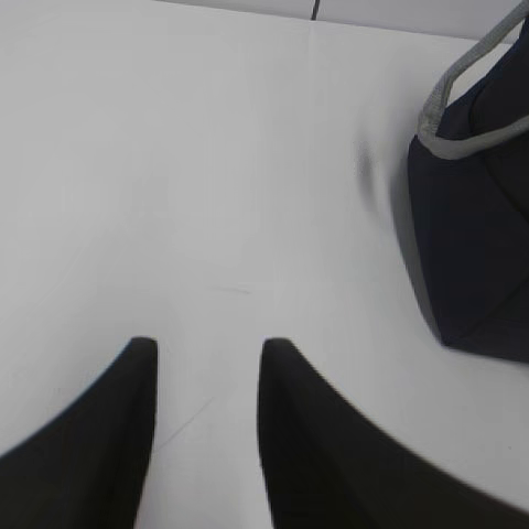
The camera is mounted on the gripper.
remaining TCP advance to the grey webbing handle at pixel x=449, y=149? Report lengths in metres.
That'd be 0.274 metres.
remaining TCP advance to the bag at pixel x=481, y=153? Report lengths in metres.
That'd be 0.269 metres.
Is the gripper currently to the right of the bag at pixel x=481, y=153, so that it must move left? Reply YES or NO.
NO
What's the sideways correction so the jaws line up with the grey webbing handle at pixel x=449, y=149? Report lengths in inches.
My estimate is 6.5 inches to the right.
